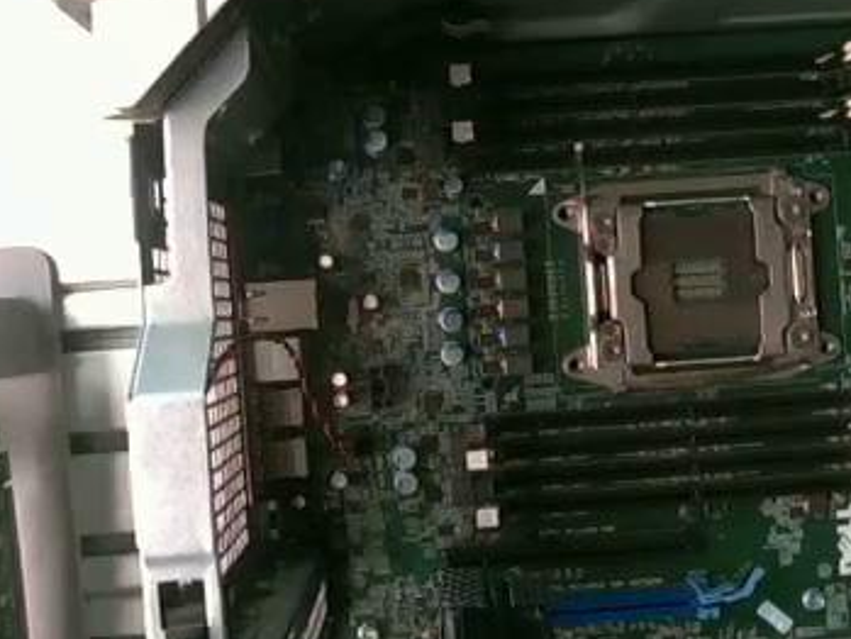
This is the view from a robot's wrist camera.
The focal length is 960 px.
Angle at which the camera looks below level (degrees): 89
